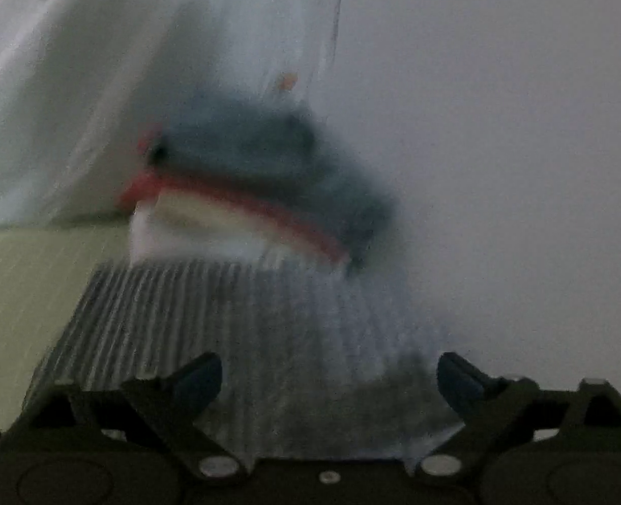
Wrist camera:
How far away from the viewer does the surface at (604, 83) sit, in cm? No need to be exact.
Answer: About 18 cm
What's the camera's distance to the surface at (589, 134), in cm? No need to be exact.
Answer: About 20 cm
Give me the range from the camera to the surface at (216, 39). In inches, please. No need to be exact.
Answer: About 22 in
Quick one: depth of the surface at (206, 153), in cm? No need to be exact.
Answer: About 34 cm
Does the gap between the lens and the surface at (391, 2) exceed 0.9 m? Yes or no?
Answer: No
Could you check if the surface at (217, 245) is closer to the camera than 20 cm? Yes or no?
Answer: No
